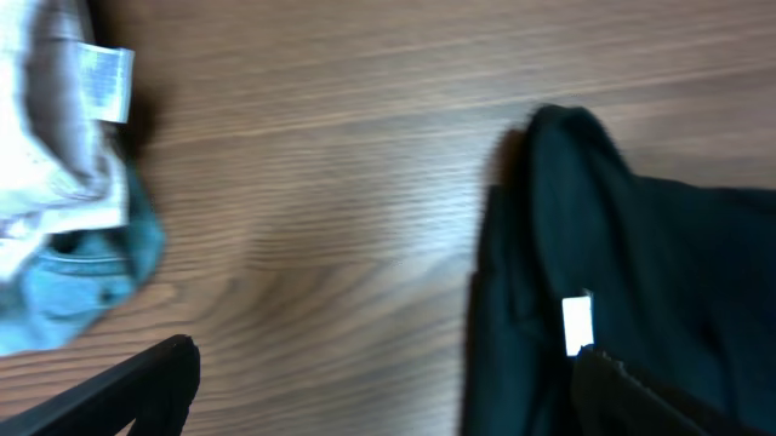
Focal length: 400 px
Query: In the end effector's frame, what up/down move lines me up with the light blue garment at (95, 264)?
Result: It's 3.7 cm down.
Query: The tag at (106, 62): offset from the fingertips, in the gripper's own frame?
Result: The TCP reaches the tag at (106, 62) after a tool-frame translation of 14.1 cm left, 5.7 cm up and 13.8 cm forward.
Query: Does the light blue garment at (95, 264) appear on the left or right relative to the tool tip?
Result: The light blue garment at (95, 264)? left.
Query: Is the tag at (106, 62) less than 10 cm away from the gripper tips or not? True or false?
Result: false
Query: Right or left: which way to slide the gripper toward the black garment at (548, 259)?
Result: From what I can see, right.
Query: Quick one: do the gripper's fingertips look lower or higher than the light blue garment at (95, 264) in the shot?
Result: In the shot, the gripper's fingertips appear lower than the light blue garment at (95, 264).
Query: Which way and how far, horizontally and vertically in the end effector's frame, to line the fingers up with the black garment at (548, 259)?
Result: The gripper should go 8.4 cm right and 3.8 cm down.
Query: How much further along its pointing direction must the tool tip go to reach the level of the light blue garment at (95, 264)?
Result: The light blue garment at (95, 264): 9.8 cm.
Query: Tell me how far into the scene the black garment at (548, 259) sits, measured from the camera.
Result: I'd estimate 20.7 cm.
